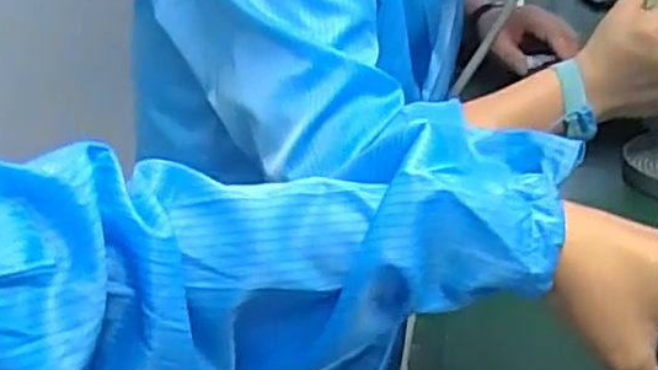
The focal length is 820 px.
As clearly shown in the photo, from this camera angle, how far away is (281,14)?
67.6 cm

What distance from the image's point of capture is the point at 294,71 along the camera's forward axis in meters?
0.659

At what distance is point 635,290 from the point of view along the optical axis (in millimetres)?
369

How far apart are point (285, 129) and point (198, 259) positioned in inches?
12.22

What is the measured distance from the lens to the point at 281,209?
1.223ft

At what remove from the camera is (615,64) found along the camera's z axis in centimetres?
65.8

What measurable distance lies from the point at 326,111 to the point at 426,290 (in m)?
0.299

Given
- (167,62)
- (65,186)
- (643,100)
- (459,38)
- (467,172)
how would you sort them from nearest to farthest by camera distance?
(65,186) < (467,172) < (643,100) < (167,62) < (459,38)

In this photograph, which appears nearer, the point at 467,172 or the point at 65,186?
the point at 65,186

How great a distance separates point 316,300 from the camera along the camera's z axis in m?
0.386

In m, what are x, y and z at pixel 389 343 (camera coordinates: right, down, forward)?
(0.062, 0.164, 0.847)

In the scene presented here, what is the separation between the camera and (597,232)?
1.218ft

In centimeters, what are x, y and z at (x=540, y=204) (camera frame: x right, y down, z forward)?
(9.6, 0.9, 37.1)

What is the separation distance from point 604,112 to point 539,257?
14.49 inches

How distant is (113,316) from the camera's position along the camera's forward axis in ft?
1.210

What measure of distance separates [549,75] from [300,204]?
1.217 feet

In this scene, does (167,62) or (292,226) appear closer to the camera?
(292,226)

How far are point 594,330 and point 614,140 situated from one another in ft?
1.306

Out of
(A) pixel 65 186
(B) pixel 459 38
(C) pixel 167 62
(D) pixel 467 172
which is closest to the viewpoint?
(A) pixel 65 186

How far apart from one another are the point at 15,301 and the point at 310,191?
0.133 meters

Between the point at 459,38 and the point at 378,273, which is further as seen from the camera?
the point at 459,38

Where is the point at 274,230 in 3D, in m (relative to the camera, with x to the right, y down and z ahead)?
(-0.024, 0.021, 0.373)

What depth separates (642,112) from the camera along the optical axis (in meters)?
0.683
